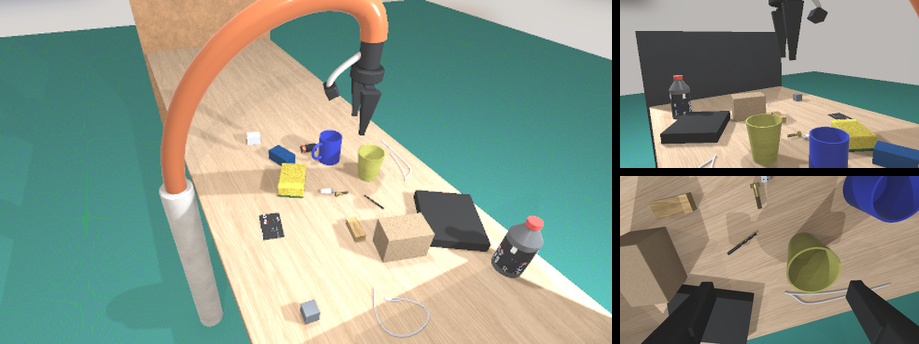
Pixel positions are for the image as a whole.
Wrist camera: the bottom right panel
In terms of distance from the camera, does the box at (649, 267) exceed the surface at (898, 257)? -> No.
Of the block at (673, 206) and the cup at (811, 264), which one is farther from the camera? -> When the cup at (811, 264) and the block at (673, 206) are compared by camera distance, the farther is the cup.
Quick one: depth of the bolt at (756, 194) in centimetres? -> Along the camera's viewing axis, the bolt at (756, 194) is 27.4 cm out.
